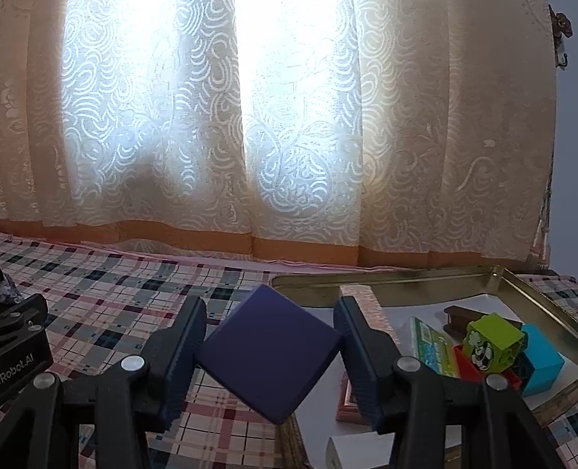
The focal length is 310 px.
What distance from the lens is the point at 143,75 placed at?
14.35 inches

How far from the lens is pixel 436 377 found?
0.230 ft

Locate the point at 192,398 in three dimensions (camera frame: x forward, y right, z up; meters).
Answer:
(0.198, -0.068, -0.121)

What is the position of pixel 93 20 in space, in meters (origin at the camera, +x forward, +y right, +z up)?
(0.288, -0.262, 0.292)

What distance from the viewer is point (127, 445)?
4.5 cm

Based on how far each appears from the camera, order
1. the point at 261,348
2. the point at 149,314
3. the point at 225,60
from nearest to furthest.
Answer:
the point at 261,348 → the point at 149,314 → the point at 225,60

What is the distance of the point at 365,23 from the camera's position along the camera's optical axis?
13.51 inches

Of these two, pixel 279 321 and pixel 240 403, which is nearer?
pixel 279 321

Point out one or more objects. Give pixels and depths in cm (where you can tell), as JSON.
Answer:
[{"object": "flat dark blue square box", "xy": [269, 352], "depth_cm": 9.3}, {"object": "pink box", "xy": [367, 303]}, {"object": "gold metal tin", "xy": [570, 325]}, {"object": "green card", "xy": [433, 340], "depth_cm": 21.4}]

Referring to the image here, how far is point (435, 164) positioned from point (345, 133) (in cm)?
12.7

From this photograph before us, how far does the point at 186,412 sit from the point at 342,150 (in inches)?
12.38

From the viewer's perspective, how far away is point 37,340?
97mm

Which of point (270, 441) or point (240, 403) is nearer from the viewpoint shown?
point (270, 441)

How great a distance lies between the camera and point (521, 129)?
33.7 centimetres

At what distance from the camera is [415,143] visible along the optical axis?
36.0cm

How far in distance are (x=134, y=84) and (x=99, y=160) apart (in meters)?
0.120

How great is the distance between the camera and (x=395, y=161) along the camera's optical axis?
1.232ft

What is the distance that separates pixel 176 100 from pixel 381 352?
1.224 ft
